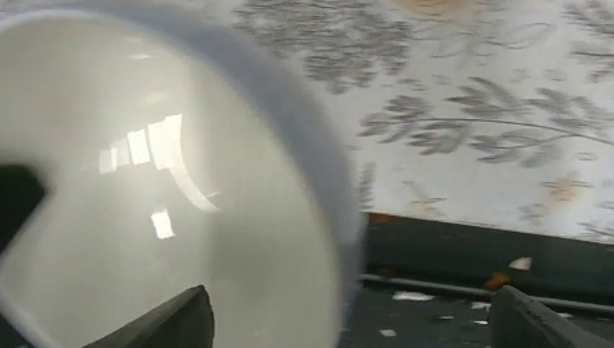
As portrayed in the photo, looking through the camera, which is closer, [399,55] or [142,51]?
[142,51]

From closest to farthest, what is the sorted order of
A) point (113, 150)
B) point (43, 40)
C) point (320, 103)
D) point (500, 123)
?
point (43, 40) < point (113, 150) < point (500, 123) < point (320, 103)

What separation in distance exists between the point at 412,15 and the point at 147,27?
14.8cm

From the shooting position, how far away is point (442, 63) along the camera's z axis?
0.253 metres

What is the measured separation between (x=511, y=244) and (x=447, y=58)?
87 mm

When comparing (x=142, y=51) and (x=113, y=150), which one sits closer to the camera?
(x=142, y=51)

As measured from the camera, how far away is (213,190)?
0.190 m

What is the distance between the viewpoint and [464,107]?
25.2 centimetres

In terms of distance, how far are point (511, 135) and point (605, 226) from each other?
57 millimetres

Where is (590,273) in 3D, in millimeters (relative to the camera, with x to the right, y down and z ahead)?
(129, 45, 251)

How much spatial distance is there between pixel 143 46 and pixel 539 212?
0.176 m

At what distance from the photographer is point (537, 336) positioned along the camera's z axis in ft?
0.352

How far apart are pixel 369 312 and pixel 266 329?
11.1cm

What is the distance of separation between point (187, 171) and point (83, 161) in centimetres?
3.2

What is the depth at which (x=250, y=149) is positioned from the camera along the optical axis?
7.05 inches

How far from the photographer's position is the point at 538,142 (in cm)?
24.5

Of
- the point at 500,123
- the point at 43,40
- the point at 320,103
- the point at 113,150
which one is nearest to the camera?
the point at 43,40

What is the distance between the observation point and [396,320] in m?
0.267

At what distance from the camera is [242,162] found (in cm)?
18.2

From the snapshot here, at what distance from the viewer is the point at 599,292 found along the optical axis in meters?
0.250

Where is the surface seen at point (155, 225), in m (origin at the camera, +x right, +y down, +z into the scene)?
(-0.050, 0.017, 0.196)

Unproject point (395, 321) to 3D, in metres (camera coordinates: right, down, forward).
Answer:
(0.042, 0.070, 0.267)
